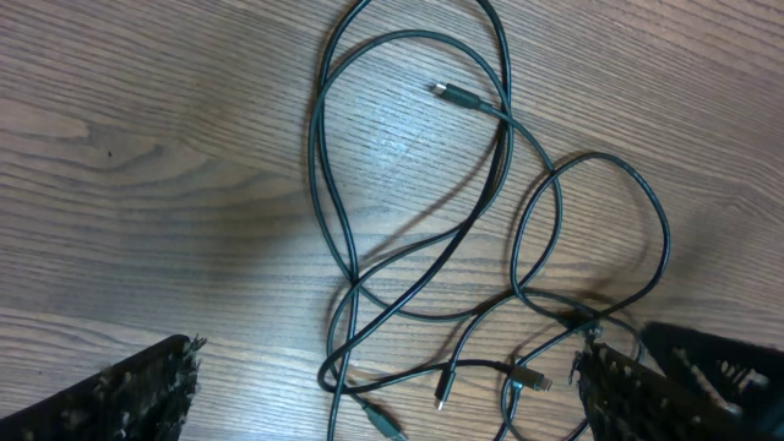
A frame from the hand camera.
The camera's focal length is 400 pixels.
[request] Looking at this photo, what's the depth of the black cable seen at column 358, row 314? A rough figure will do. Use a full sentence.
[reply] The camera sees the black cable seen at column 358, row 314 at a depth of 292 millimeters.
